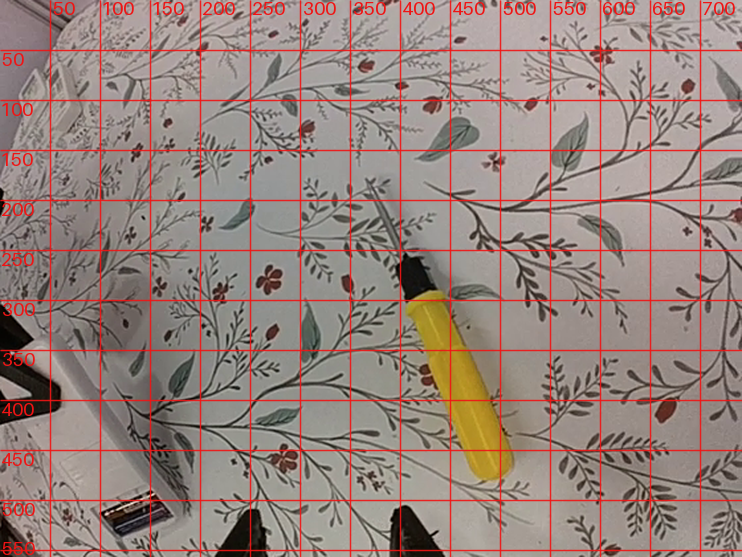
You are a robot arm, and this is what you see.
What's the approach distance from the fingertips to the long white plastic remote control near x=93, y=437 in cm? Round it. 10 cm
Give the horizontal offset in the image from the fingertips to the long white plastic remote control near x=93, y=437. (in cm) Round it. 12 cm left
